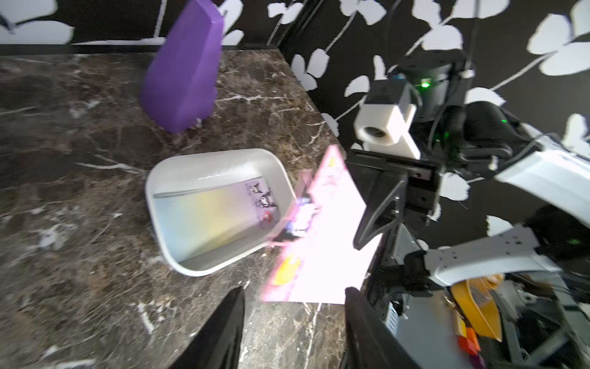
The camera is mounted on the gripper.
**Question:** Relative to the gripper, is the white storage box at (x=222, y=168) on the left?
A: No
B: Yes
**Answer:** B: Yes

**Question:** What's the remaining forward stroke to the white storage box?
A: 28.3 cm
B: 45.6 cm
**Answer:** A: 28.3 cm

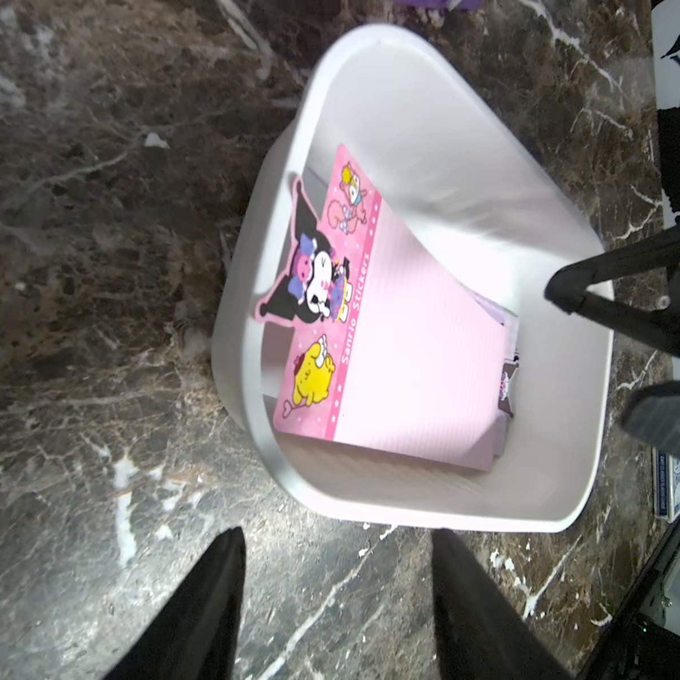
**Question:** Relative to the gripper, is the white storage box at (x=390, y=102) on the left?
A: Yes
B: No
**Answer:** B: No

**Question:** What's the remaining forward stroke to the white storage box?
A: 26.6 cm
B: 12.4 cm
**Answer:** B: 12.4 cm

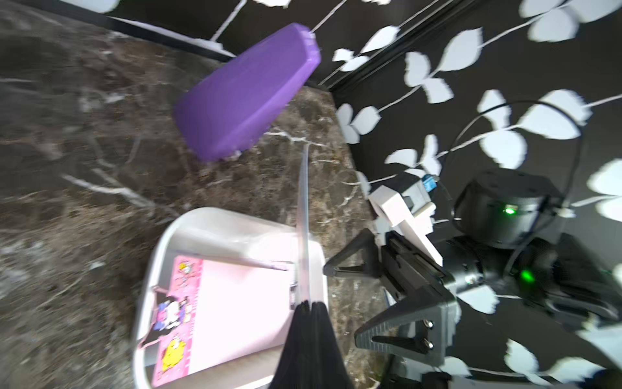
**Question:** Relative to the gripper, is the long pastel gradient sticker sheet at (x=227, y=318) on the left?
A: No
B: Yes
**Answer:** B: Yes

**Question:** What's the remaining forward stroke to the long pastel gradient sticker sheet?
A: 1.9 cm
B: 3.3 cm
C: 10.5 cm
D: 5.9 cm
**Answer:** C: 10.5 cm

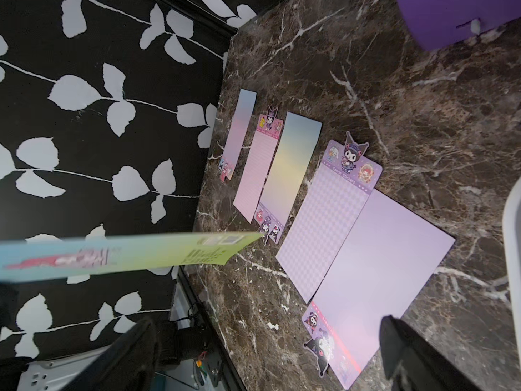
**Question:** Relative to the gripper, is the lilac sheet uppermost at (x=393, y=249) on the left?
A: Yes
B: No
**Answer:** B: No

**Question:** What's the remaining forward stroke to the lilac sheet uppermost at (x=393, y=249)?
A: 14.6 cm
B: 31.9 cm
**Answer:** A: 14.6 cm

